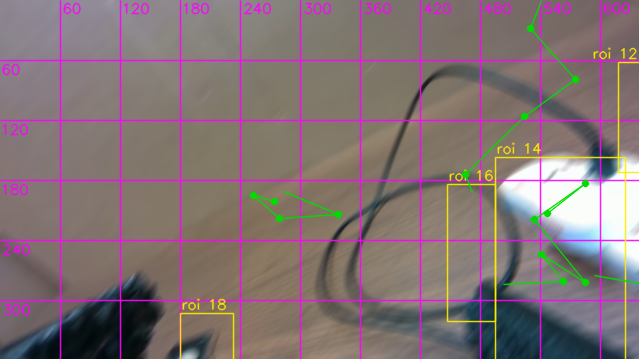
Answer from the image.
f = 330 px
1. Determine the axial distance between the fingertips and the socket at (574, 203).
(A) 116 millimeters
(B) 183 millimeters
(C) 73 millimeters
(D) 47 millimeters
A
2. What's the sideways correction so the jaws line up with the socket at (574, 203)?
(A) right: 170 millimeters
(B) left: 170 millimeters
A
